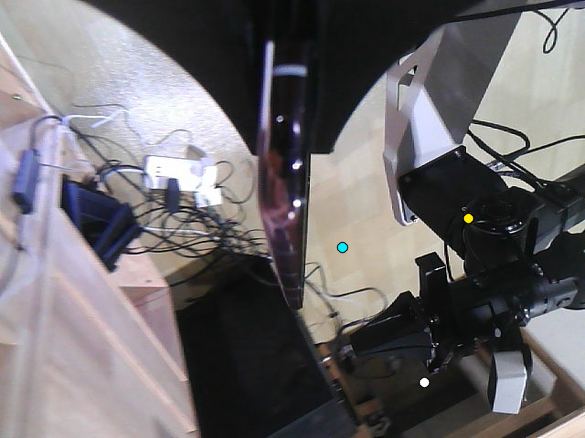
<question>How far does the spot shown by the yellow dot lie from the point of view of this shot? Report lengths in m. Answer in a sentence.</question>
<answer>The z-distance from the camera to the spot shown by the yellow dot is 0.44 meters.</answer>
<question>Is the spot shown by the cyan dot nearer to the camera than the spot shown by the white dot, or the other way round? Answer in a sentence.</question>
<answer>From the camera's viewpoint, the closer of the spot shown by the white dot and the spot shown by the cyan dot is the spot shown by the cyan dot.</answer>
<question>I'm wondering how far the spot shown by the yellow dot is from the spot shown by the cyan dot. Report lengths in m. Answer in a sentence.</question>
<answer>From the spot shown by the cyan dot to the spot shown by the yellow dot it is 1.25 meters.</answer>
